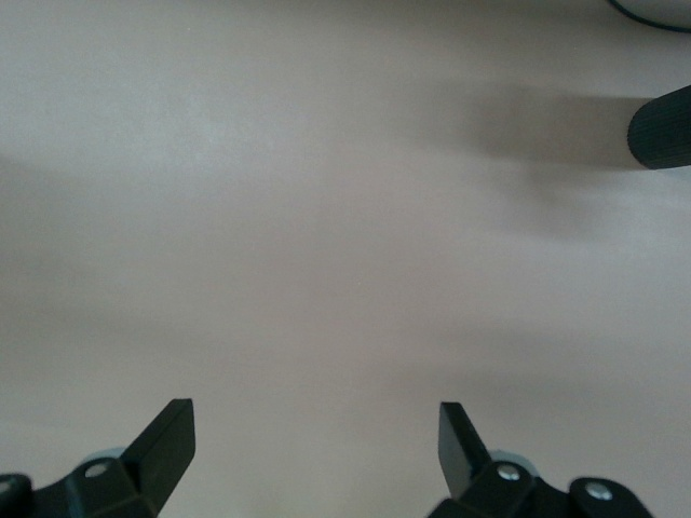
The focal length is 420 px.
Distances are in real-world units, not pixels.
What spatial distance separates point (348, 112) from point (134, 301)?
41.1 cm

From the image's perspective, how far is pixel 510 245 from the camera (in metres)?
0.586

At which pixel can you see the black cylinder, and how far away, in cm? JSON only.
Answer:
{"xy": [660, 131], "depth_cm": 49.1}

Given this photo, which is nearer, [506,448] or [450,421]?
[450,421]

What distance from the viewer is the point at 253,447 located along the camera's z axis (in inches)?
25.04

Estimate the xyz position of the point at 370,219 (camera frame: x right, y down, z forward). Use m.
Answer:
(0.032, -0.058, 0.587)

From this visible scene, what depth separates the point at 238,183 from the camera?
58.5cm

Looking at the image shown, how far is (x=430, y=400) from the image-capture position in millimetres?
618

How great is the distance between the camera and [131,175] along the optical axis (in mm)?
587

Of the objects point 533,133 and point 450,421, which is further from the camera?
point 533,133

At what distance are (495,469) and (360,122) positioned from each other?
523 millimetres

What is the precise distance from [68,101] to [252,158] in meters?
0.268

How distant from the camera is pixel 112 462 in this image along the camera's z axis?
112 millimetres

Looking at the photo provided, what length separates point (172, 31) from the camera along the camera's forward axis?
56.1 centimetres

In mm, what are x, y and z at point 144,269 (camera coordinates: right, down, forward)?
(-296, 12, 604)

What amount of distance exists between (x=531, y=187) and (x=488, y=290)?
0.510 feet

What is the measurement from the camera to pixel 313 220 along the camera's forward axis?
58.9cm

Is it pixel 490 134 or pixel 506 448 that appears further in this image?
pixel 506 448
